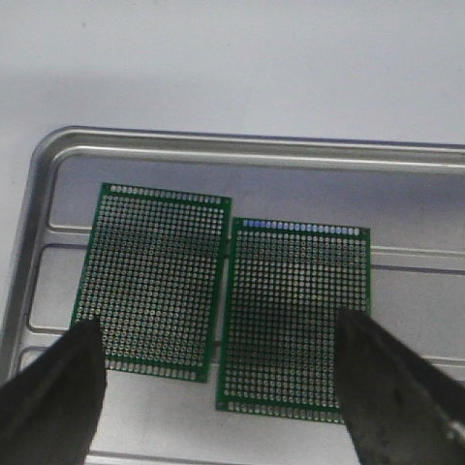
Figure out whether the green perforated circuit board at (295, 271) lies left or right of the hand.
Hmm, right.
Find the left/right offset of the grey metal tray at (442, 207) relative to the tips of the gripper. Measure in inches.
It's 3.9 inches right.
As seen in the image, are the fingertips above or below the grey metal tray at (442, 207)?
The fingertips appear below the grey metal tray at (442, 207) in the image.
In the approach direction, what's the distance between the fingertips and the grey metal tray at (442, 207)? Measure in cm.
10.5 centimetres along the approach axis.
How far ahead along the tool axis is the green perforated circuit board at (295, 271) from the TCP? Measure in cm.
Approximately 8.9 centimetres.
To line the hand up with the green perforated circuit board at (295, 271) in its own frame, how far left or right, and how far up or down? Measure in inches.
The gripper should go 1.3 inches right and 0.9 inches down.
